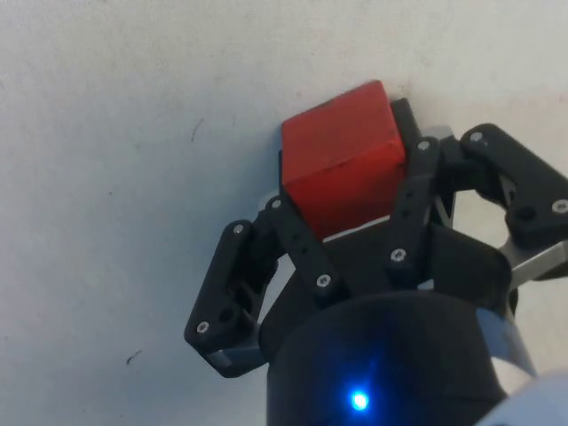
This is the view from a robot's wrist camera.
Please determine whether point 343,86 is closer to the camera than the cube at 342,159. No
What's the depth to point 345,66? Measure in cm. About 24 cm
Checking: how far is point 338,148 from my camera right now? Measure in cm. About 22 cm
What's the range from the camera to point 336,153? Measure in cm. About 21 cm
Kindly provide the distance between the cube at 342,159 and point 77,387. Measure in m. About 0.26 m
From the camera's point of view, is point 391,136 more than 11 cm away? Yes
